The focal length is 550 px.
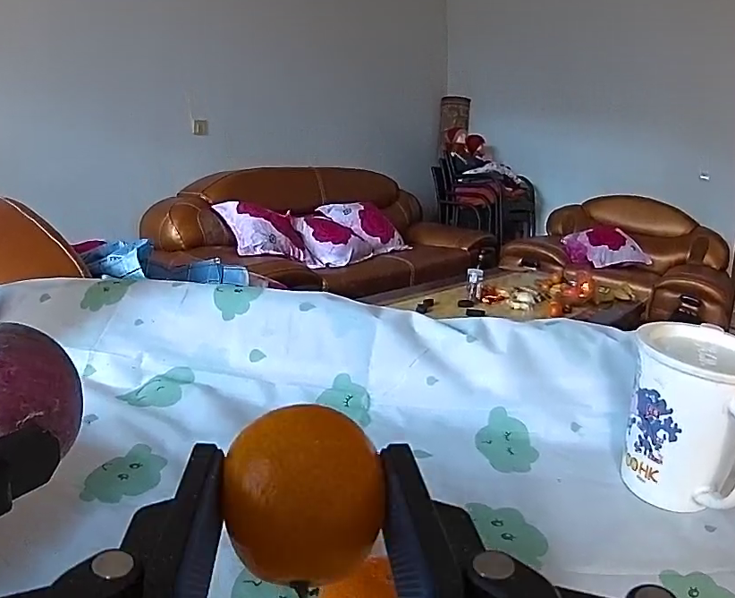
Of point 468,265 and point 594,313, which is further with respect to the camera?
point 468,265

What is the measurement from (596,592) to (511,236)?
4.063 meters

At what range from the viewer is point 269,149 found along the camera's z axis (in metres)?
3.290

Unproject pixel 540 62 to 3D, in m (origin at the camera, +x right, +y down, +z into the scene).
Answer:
(1.464, -1.929, 4.073)

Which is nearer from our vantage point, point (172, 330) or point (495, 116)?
point (172, 330)

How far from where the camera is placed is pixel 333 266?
2693mm

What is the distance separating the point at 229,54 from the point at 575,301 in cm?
235.0

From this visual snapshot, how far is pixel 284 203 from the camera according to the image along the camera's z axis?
304.6cm

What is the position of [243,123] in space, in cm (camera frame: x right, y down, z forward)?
(-72.1, -106.0, 311.7)

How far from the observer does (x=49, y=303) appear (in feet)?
1.538

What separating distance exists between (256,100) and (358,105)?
0.927 m

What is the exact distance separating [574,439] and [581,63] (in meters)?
4.317

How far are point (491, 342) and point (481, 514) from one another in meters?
0.165

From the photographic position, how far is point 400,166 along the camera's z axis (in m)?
4.284

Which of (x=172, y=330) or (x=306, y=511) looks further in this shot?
(x=172, y=330)

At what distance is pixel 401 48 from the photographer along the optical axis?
4.099m

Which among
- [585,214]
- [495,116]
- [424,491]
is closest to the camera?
[424,491]

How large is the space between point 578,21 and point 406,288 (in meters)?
2.818

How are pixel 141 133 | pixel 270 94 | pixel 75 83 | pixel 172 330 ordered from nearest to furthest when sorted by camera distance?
1. pixel 172 330
2. pixel 75 83
3. pixel 141 133
4. pixel 270 94

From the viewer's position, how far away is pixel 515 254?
3446 mm

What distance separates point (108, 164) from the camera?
251.0 centimetres

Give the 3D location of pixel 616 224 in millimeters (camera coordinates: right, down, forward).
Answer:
(1734, -518, 3508)

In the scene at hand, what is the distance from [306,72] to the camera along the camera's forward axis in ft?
11.207
